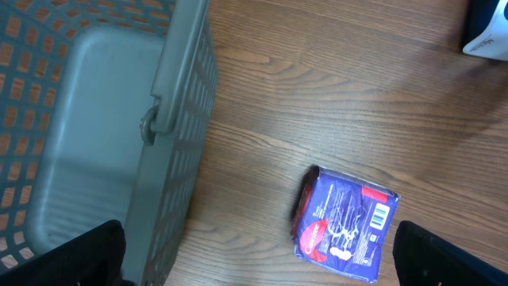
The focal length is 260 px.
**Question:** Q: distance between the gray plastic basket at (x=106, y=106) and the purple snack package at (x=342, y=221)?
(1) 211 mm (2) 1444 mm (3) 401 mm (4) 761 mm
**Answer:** (3)

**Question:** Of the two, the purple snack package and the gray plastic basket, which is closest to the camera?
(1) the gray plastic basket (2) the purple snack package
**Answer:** (2)

